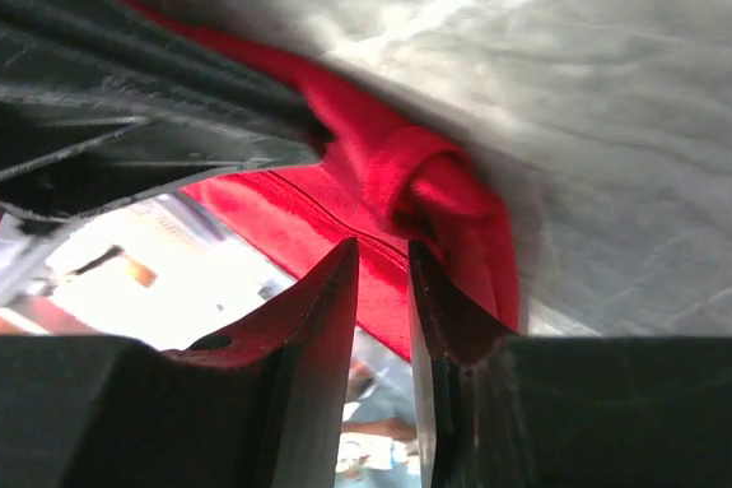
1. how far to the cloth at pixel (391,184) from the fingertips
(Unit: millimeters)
58
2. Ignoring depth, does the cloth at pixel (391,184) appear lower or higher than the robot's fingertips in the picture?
higher
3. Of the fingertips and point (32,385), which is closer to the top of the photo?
the fingertips
